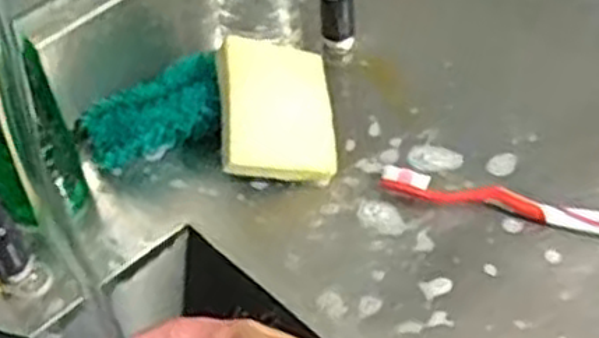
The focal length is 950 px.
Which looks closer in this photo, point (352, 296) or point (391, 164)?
point (352, 296)

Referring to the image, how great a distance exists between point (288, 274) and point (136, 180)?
5.66 inches

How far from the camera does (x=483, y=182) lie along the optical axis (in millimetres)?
657

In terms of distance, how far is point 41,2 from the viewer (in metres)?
0.78

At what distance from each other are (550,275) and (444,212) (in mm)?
82

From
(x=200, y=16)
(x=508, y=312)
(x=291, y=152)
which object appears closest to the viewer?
(x=508, y=312)

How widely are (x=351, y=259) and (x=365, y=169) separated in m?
0.08

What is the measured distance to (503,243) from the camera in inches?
24.67

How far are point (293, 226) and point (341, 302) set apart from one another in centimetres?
7.4

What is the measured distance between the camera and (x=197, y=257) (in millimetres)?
649

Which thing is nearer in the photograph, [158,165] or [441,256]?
[441,256]

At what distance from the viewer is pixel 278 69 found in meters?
0.68

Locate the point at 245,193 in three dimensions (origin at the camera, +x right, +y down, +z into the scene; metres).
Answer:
(-0.039, 0.017, 0.671)

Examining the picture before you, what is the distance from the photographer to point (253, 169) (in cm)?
64.8

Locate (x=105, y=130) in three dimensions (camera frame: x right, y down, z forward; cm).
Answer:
(-13.8, -2.7, 67.6)

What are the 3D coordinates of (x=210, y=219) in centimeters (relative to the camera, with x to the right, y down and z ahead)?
(-6.2, 3.5, 65.5)

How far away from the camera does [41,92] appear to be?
60.5cm

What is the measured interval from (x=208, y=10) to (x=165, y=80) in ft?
0.23

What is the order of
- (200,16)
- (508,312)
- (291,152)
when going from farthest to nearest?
(200,16)
(291,152)
(508,312)

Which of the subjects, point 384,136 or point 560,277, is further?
point 384,136

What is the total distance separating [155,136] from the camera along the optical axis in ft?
2.23

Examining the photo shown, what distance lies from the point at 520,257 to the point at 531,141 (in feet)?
0.35

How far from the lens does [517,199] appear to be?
0.64 metres
